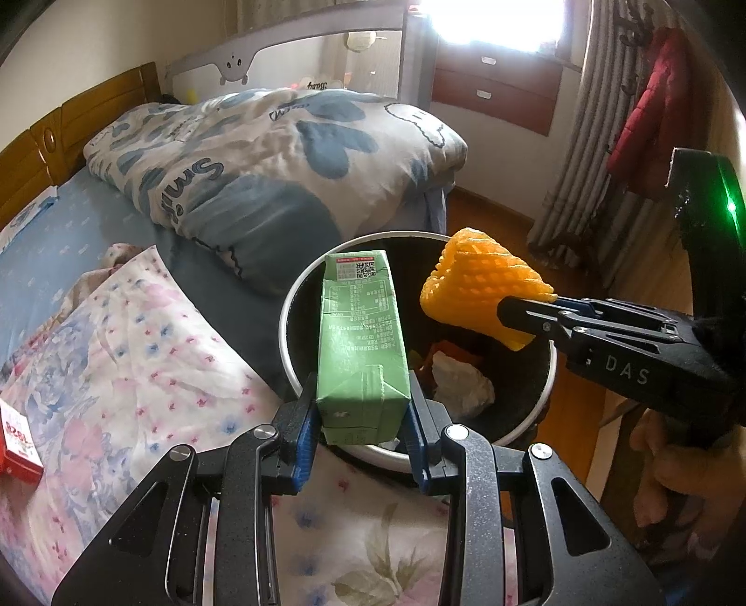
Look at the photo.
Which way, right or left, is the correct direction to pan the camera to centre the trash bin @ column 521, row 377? right
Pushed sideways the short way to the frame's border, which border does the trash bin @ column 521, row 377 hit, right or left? right
